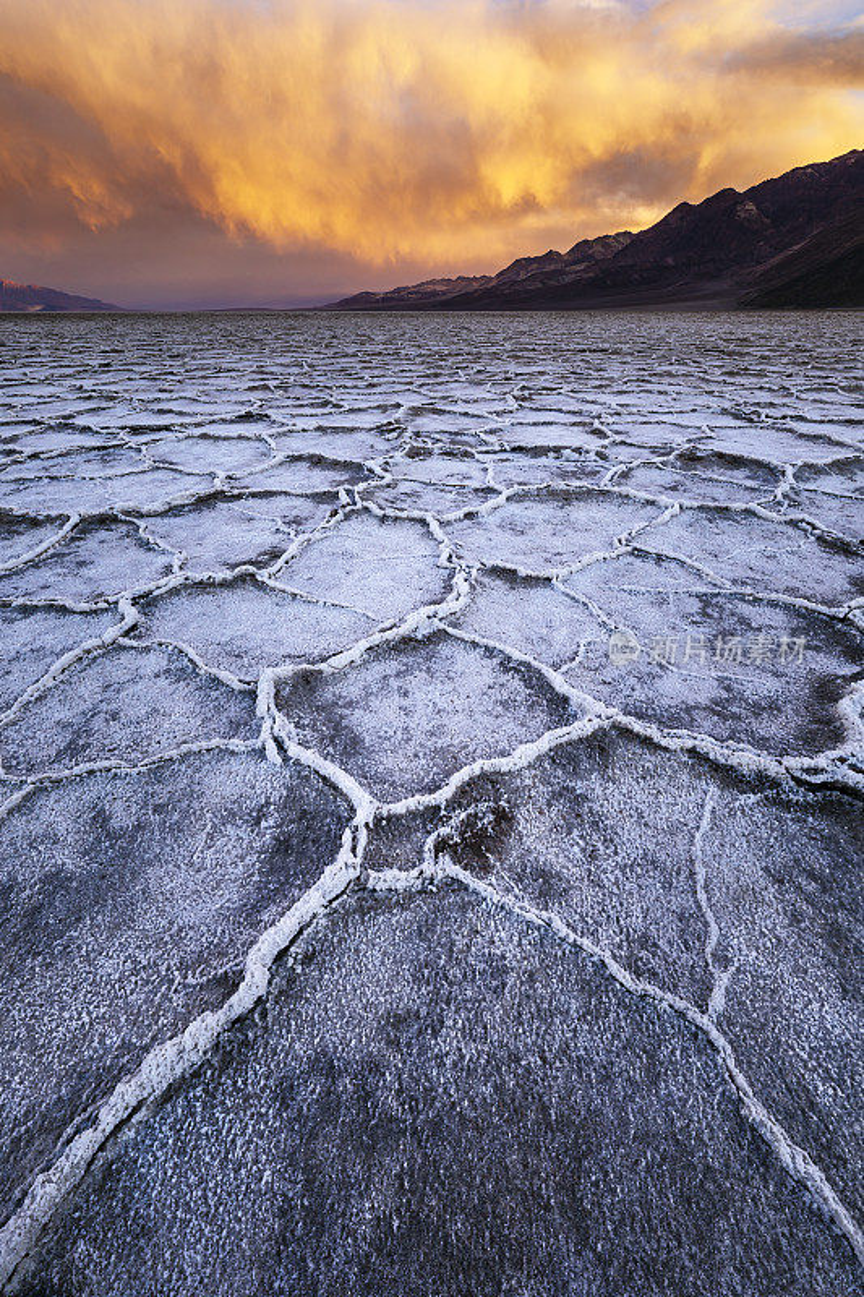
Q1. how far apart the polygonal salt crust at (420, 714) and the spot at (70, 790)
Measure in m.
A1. About 1.32 meters apart.

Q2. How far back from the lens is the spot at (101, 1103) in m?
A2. It's about 2.34 meters away.

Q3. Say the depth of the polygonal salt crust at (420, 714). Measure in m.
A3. It's roughly 2.56 meters from the lens.

